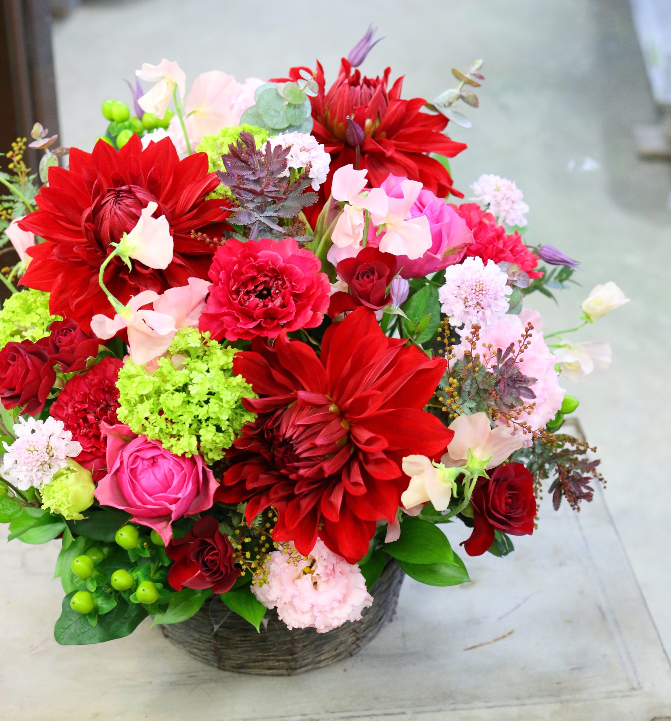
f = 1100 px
<question>Under 270 millimetres from the camera, the surface at (89, 473)?</question>
<answer>No</answer>
<question>What's the depth of the surface at (210, 609) in this frame? [millimetres]</question>
<answer>735 millimetres</answer>
<question>More than 300 millimetres between the camera and the woven basket at (276, 639)?</question>
<answer>Yes</answer>
<question>Checking: how far is the green viburnum at (187, 397) from the surface at (362, 399)? [millimetres]</question>
<answer>102 millimetres</answer>
<question>Compute the depth of the green viburnum at (187, 397) in camera coordinates. [millimetres]</question>
<answer>639 millimetres</answer>
<question>The surface at (249, 443) — depth? [millimetres]</question>
<answer>650 millimetres</answer>
